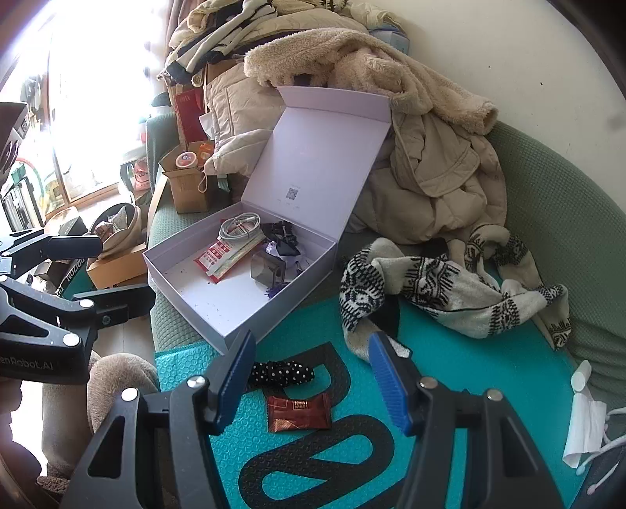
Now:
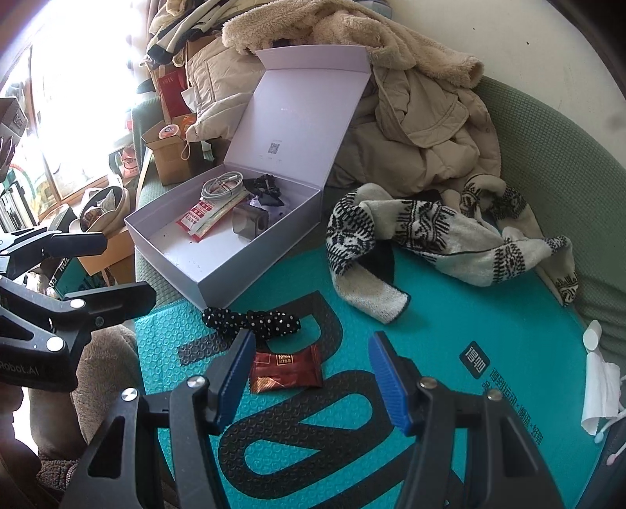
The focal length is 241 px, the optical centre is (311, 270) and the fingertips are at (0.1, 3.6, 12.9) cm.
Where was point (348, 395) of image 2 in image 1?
[353, 436]
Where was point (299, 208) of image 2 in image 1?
[316, 263]
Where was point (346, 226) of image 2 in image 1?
[358, 283]
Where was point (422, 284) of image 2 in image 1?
[424, 337]
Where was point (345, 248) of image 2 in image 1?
[357, 306]
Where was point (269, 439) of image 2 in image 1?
[284, 471]
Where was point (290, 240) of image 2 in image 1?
[306, 290]
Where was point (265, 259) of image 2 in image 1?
[283, 310]
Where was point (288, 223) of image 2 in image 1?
[306, 277]
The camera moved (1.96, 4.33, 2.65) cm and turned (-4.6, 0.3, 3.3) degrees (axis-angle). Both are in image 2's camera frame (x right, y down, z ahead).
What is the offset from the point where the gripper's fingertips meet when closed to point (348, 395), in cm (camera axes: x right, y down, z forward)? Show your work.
Same point in image 1: (353, 436)
Lens distortion: too large to triangulate
Depth by eye ≈ 20.5 cm
Right of the camera ≈ 3.6 cm
Down from the camera ≈ 11.8 cm
Offset = (right, down, depth) - fingertips = (3.6, 11.8, 20.5) - (0.1, 3.6, 12.9) = (3.5, 8.2, 7.6) cm
Between the fingers? no
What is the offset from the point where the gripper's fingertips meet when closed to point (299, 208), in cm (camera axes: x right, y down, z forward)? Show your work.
Same point in image 1: (316, 263)
Lens distortion: small
With the camera's turn undone = (316, 263) rotated by (4.6, -0.3, -3.3) degrees = (314, 243)
Disparity in y = 243 - 208 = 35 px
Pixels from centre = 243 - 270 = -27 px
Depth = (focal length × move down - pixels from centre × move ahead) / disparity = (241 × 4.33 - (-27) × 2.65) / 35 = (1043.53 - (-71.55)) / 35 = 1115.08 / 35 = 31.9 cm
Right of the camera ≈ -1.6 cm
Down from the camera ≈ -8.5 cm
Offset = (right, down, depth) - fingertips = (-1.6, -8.5, 31.9) - (0.1, 3.6, 12.9) = (-1.7, -12.1, 19.0) cm
Between the fingers? no
